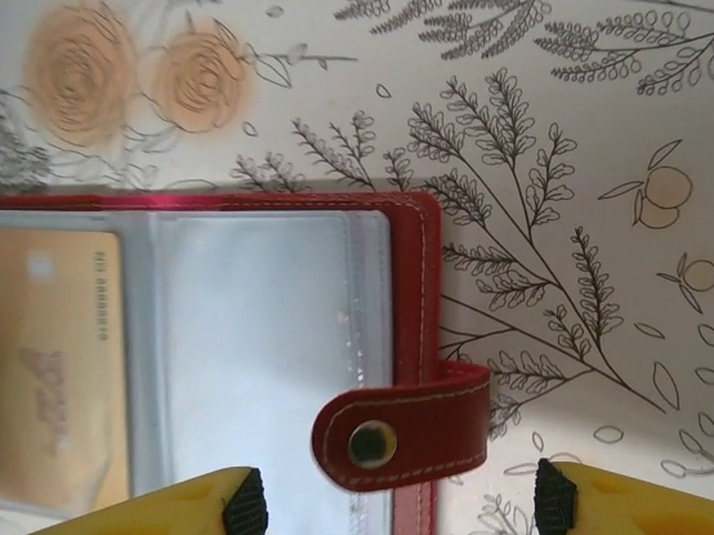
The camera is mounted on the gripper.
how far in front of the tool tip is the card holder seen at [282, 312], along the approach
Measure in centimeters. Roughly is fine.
~5 centimeters
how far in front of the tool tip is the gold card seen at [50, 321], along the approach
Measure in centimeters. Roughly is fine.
~6 centimeters
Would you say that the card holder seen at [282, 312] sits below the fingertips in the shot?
no
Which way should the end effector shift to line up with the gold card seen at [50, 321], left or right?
left
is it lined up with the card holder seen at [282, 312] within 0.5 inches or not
no
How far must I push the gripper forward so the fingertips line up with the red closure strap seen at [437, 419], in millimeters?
~15 millimeters
